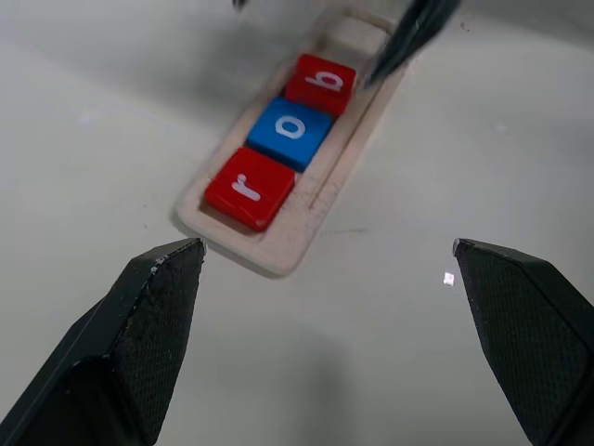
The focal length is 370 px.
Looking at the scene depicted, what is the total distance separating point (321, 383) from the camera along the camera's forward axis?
136 millimetres

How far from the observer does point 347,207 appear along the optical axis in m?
0.169

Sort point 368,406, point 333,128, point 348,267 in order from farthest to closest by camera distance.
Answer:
point 333,128
point 348,267
point 368,406

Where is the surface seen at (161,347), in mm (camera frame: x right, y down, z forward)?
(-27, 25, 73)

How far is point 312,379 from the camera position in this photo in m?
0.137

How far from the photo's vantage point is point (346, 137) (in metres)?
0.181

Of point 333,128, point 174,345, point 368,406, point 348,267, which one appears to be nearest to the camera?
point 174,345

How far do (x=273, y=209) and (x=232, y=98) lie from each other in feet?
0.233

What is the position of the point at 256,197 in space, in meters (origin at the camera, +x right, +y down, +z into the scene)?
(-0.017, -0.012, 0.160)

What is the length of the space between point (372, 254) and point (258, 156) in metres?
0.067

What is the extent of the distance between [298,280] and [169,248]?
0.246ft

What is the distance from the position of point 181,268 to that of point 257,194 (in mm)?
80

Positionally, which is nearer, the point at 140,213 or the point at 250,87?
the point at 140,213

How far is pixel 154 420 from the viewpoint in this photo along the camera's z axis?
0.231ft

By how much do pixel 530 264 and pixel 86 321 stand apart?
0.086m

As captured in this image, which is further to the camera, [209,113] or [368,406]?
[209,113]

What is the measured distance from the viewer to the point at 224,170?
164mm

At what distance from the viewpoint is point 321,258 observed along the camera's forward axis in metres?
0.158

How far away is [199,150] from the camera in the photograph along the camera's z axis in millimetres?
176

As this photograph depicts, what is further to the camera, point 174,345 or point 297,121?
point 297,121

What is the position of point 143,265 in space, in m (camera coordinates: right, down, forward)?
(-0.031, 0.008, 0.074)

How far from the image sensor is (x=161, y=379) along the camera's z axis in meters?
0.073

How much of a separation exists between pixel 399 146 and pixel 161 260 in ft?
0.467
